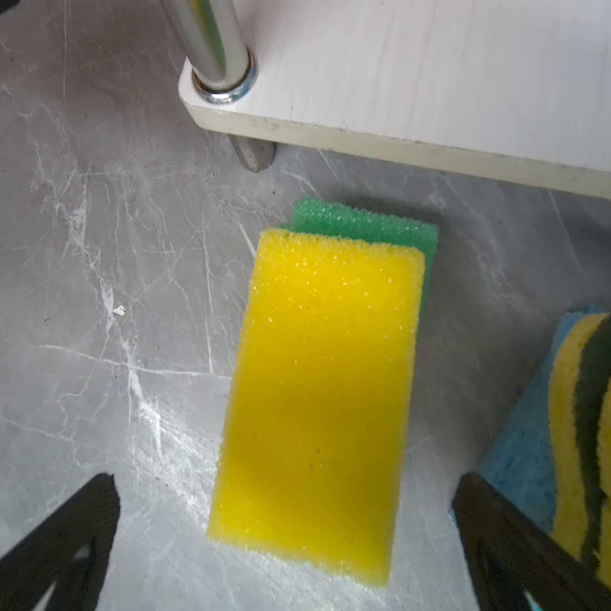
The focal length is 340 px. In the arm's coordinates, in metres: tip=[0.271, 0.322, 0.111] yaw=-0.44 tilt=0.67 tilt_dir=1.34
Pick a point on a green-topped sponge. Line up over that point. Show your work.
Green-topped sponge: at (369, 225)
Going straight down, the gripper lands at: (301, 460)
Offset right in the picture ≈ 0.029 m
Offset up in the picture ≈ 0.092 m
Picture right, in the arm's axes = (cos(yaw), sin(yaw)) = (cos(-0.44), sin(-0.44)) = (0.905, -0.426)
Picture up, in the arm's axes = (-sin(yaw), cos(yaw)) = (0.426, 0.905)
Move = offset right × picture right + offset up × picture up = 0.029 × (0.905, -0.426) + 0.092 × (0.426, 0.905) = (0.065, 0.071) m
Goal = tip + move = (0.271, 0.322) + (0.065, 0.071) = (0.336, 0.393) m
Length of the move = √(0.065² + 0.071²) = 0.096 m
Lined up to begin with (within 0.02 m)? 0.096 ≥ 0.02, so no
